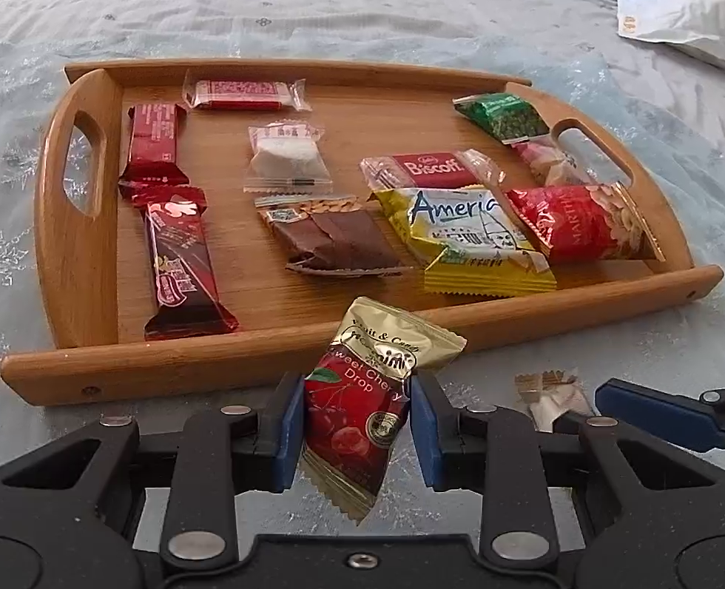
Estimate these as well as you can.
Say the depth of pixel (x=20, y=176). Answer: 26.3 centimeters
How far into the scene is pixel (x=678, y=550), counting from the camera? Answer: 5.5 centimeters
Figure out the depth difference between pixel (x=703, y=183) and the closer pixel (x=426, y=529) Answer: 24.3 centimeters
